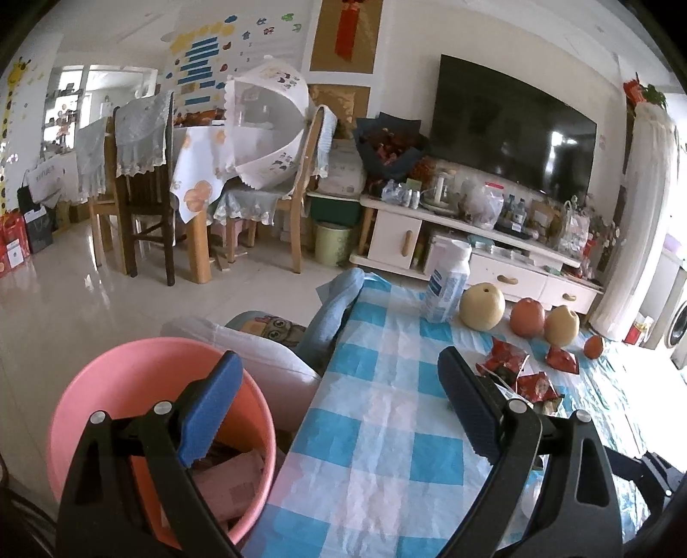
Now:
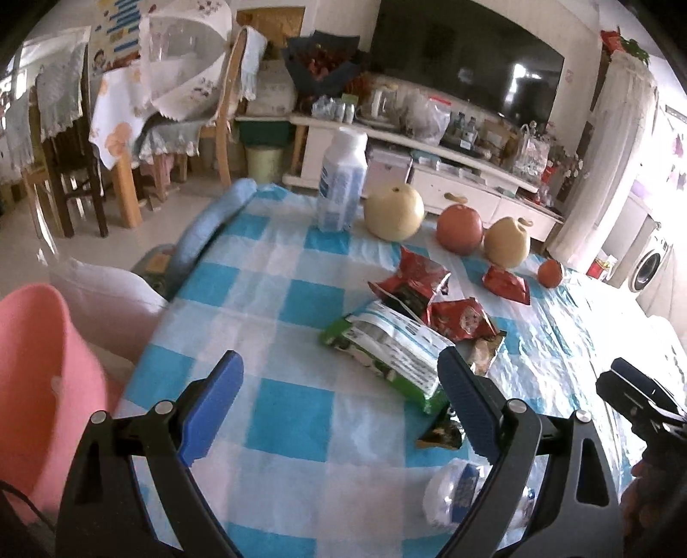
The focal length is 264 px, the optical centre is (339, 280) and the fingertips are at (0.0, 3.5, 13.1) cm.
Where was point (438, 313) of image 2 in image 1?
[520, 384]
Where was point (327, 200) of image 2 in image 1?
[438, 298]
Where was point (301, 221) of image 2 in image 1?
[412, 312]
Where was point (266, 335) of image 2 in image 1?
[412, 403]
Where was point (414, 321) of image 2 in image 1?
[508, 390]
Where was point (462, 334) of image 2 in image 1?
[536, 398]
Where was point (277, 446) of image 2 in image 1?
[431, 477]
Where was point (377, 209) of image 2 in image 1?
[471, 305]
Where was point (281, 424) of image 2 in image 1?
[433, 462]
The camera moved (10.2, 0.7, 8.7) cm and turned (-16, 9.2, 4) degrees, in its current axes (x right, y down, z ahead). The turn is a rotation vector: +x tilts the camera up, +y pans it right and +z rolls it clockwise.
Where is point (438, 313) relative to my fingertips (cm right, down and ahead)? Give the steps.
Match in image 1: (520, 384)
Lens distortion: too large to triangulate
Estimated depth: about 24.7 cm
Right of the camera: about 9.8 cm
Down from the camera: about 3.3 cm
Offset = (right, down, depth) - fingertips = (9.8, 3.3, 24.7) - (0.0, 3.5, 13.1) = (9.8, -0.2, 11.6) cm
Would closing now pinch that exact spot? no
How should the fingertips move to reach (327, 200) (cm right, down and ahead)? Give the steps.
Match in image 1: (438, 298)
Lens distortion: too large to triangulate
Estimated depth: about 31.3 cm
Right of the camera: about -1.4 cm
Down from the camera: about -9.8 cm
Offset = (right, down, depth) - fingertips = (-1.4, -9.8, 31.3) - (0.0, 3.5, 13.1) = (-1.4, -13.3, 18.2) cm
Would closing now pinch that exact spot? no
